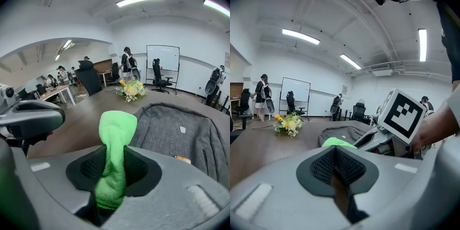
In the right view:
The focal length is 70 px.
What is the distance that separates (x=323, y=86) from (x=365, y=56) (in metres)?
2.56

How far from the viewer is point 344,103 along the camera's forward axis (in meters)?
4.60

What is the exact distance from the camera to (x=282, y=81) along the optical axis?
1.76 meters

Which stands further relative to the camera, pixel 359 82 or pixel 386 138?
pixel 359 82

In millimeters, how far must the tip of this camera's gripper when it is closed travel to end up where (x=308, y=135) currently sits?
331

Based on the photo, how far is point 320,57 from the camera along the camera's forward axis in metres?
2.59

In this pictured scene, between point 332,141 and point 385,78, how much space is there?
14.037 ft

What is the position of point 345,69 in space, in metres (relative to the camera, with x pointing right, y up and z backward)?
(0.080, 2.783, -3.723)

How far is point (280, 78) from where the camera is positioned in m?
1.80

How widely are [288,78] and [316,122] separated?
9.068ft

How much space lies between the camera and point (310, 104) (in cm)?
309.8

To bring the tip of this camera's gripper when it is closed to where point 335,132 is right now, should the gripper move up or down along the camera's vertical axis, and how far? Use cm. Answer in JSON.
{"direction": "down", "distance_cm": 5.6}

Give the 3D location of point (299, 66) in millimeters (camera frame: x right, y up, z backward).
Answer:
(-1981, 2220, -2203)

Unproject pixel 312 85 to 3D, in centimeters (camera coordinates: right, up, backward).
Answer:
(-154.5, 147.9, -290.2)

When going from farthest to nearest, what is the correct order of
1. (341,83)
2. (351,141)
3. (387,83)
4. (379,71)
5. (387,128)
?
(341,83) → (387,83) → (379,71) → (351,141) → (387,128)

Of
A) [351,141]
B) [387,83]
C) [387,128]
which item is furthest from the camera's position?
[387,83]

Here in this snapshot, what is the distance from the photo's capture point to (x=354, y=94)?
459.3 cm

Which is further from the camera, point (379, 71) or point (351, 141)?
point (379, 71)

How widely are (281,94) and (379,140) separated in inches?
123.69

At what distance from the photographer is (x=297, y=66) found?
7.055ft

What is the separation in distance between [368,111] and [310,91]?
3311 millimetres

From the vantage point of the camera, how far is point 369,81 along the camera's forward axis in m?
3.84

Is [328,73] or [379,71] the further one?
[328,73]

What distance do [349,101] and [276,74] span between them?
4506mm

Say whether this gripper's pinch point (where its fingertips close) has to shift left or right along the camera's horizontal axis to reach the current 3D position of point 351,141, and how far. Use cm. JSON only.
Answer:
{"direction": "right", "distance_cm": 4.6}

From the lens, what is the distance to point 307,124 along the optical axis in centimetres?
50.7

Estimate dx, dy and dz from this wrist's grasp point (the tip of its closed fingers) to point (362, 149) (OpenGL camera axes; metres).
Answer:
(0.047, -0.023, -0.027)
